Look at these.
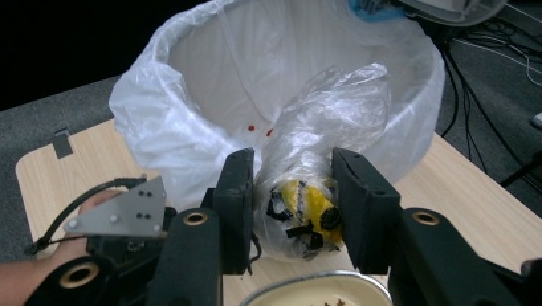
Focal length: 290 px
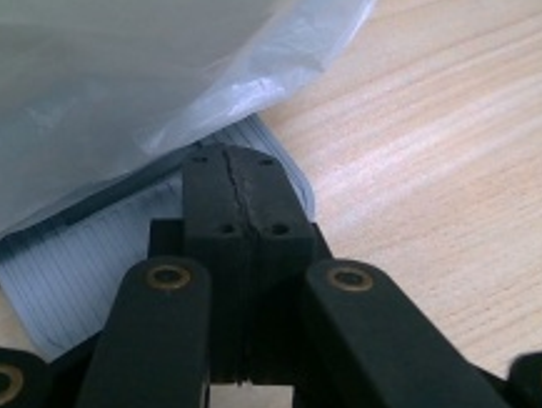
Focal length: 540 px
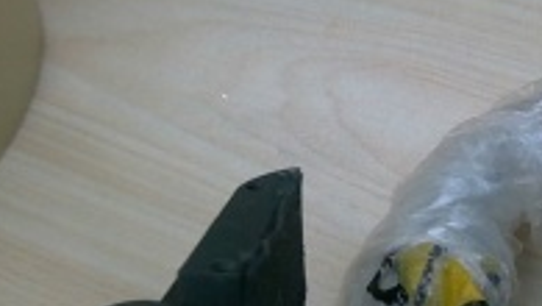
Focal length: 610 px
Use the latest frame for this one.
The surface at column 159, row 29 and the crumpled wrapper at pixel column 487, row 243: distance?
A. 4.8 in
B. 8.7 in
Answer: A
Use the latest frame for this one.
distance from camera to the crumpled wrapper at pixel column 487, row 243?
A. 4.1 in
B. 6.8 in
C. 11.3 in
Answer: A
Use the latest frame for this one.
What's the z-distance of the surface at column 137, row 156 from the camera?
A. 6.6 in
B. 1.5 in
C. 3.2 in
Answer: A
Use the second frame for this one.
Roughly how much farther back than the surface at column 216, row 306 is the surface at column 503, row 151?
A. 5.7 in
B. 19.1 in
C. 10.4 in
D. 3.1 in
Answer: D
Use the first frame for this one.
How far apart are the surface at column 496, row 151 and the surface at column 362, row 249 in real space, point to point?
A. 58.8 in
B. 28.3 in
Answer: A
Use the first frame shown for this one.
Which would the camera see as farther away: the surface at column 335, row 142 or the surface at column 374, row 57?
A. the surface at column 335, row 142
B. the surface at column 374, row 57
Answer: B
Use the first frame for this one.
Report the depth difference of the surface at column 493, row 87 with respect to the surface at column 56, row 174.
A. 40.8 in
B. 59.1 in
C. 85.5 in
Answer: A
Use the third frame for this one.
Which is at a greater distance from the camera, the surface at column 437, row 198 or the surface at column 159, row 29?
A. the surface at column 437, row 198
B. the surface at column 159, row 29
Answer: B
